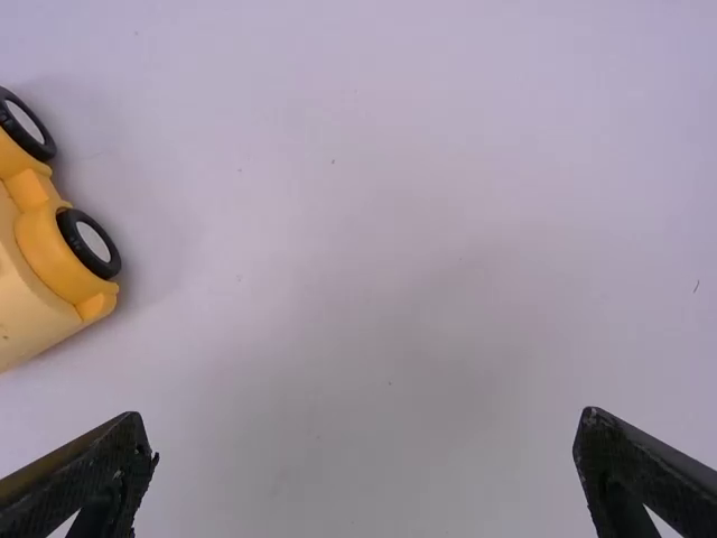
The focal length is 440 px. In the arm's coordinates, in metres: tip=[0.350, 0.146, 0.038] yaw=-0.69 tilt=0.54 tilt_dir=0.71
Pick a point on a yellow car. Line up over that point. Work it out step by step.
Yellow car: at (61, 262)
Spot straight below the gripper: (344, 380)
Error right in the image ≈ -0.088 m
Error up in the image ≈ 0.042 m
Image right, in the arm's axes = (cos(yaw), sin(yaw)) = (cos(-0.69), sin(-0.69)) = (0.771, -0.637)
Image up, in the arm's axes = (-sin(yaw), cos(yaw)) = (0.637, 0.771)
Move = error right × image right + error up × image up = -0.088 × (0.771, -0.637) + 0.042 × (0.637, 0.771) = (-0.041, 0.088) m
New position = tip + move = (0.350, 0.146) + (-0.041, 0.088) = (0.309, 0.234) m
Distance to move = √((-0.041)² + 0.088²) = 0.097 m
Lined up already (within 0.02 m)? 0.097 ≥ 0.02, so no
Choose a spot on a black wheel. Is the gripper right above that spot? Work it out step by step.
Black wheel: at (87, 240)
Spot straight below the gripper: (344, 380)
Error right in the image ≈ -0.086 m
Error up in the image ≈ 0.051 m
Image right, in the arm's axes = (cos(yaw), sin(yaw)) = (cos(-0.69), sin(-0.69)) = (0.771, -0.637)
Image up, in the arm's axes = (-sin(yaw), cos(yaw)) = (0.637, 0.771)
Move = error right × image right + error up × image up = -0.086 × (0.771, -0.637) + 0.051 × (0.637, 0.771) = (-0.034, 0.094) m
New position = tip + move = (0.350, 0.146) + (-0.034, 0.094) = (0.316, 0.240) m
Distance to move = √((-0.034)² + 0.094²) = 0.100 m
Lined up (within 0.02 m)? 0.100 ≥ 0.02, so no
